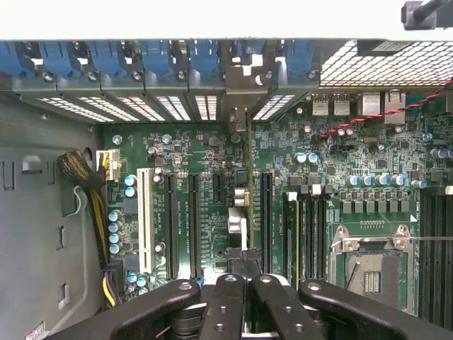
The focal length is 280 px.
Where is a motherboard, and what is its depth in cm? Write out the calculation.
Position in the image: (335, 209)
Opposite edges: (109, 210), (447, 206)
Size in pixels = sqrt((447 - 109)^2 + (210 - 206)^2) = 338 px
Physical size: about 29.6 cm
Distance = focal length * physical size / size in pixels = 280 * 29.6 / 338 = 24.5 cm
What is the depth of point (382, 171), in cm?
24.4
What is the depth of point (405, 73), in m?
0.177
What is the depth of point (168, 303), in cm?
9.2
